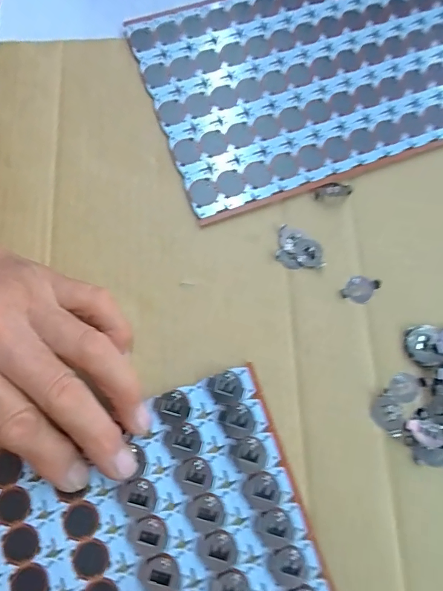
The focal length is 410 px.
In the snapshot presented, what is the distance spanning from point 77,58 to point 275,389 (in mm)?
248

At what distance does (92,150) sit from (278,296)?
0.149m

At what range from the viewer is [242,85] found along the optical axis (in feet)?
0.875

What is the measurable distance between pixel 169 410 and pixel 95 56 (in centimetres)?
23.4

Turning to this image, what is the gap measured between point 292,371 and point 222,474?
0.214 feet

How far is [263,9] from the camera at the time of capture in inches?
11.00

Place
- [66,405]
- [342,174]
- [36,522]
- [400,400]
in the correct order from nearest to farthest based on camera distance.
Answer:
[66,405] → [36,522] → [400,400] → [342,174]

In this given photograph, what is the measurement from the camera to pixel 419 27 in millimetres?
287

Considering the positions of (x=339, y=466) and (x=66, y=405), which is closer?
(x=66, y=405)

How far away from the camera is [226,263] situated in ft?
0.798

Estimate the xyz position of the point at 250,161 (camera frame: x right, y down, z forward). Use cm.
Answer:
(1.8, -8.4, 25.4)

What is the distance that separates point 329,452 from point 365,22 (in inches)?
11.13

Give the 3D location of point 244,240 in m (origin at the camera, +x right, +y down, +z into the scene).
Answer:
(0.014, -0.033, 0.245)

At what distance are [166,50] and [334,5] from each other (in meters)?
0.125

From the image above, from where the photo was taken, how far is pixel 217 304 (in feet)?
0.780

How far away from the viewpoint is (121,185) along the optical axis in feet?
0.823

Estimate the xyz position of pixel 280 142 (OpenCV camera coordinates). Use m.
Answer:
(0.038, -0.098, 0.258)

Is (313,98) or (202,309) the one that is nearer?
(202,309)

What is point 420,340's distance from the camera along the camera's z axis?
231mm

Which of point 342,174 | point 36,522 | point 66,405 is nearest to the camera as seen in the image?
point 66,405

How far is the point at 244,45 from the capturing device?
0.897 ft

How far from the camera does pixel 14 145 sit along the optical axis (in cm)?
25.6

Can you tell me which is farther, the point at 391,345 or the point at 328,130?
the point at 328,130
